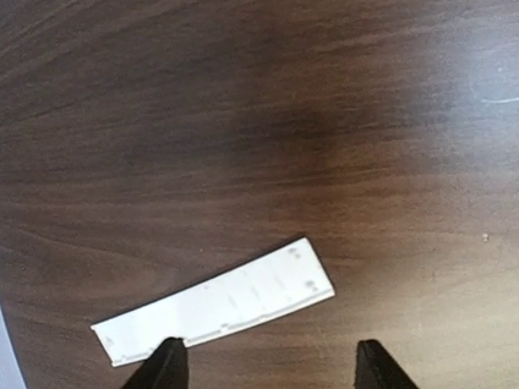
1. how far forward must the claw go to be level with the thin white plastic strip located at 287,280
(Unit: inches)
3.0 inches.
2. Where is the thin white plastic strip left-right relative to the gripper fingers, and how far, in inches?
0.3 inches to the right.
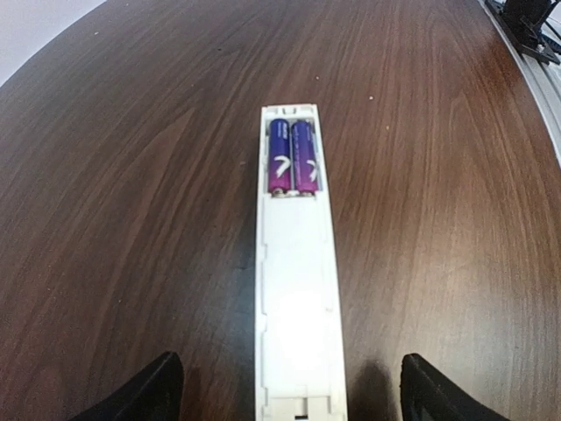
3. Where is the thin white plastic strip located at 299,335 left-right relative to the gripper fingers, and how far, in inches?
0.1 inches to the right.
